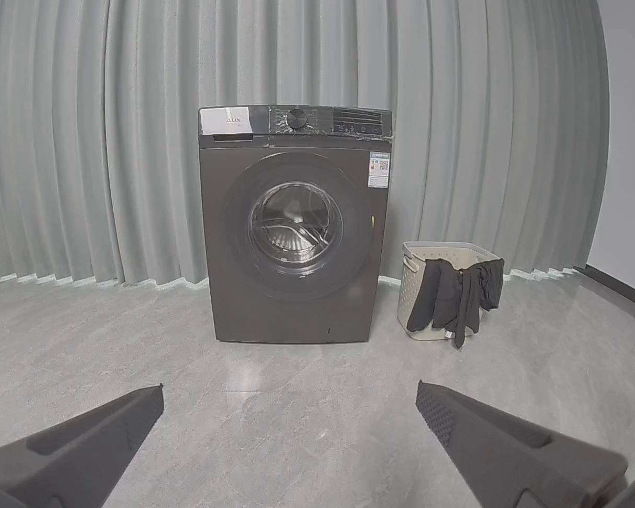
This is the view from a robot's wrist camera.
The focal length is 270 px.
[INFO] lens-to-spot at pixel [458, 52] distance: 117.9 centimeters.
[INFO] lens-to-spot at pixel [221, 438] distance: 61.1 centimeters.
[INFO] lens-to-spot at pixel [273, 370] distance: 88.3 centimeters.
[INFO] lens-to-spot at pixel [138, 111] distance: 105.2 centimeters.
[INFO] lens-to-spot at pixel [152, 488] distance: 43.5 centimeters.
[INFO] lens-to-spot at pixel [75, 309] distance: 104.7 centimeters.
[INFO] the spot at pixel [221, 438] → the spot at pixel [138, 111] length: 140.9 centimeters.
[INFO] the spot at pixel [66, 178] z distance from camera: 108.9 centimeters.
